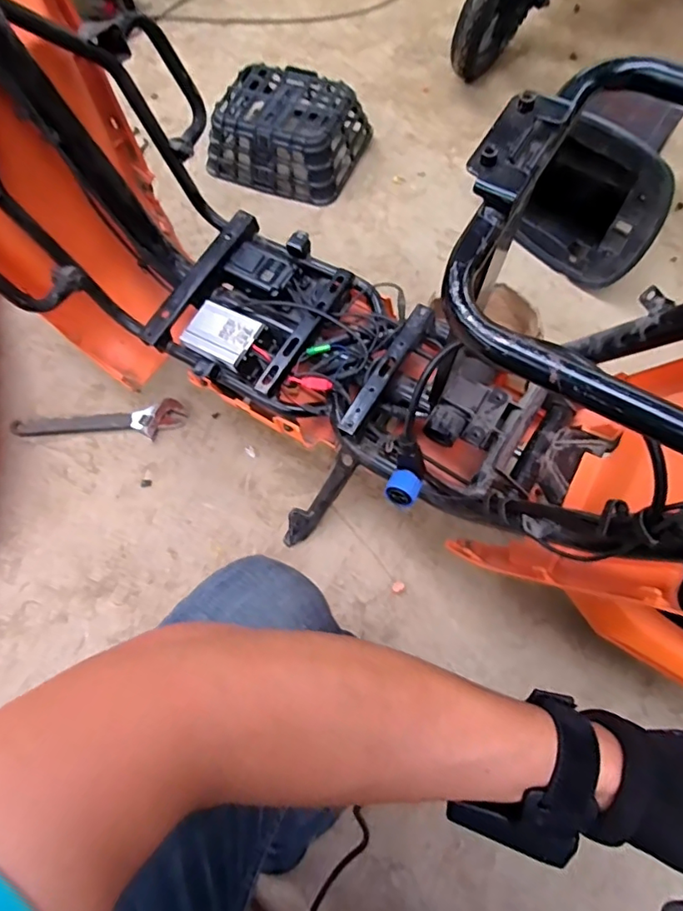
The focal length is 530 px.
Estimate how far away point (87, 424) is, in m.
0.884
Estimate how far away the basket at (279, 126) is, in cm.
112.8
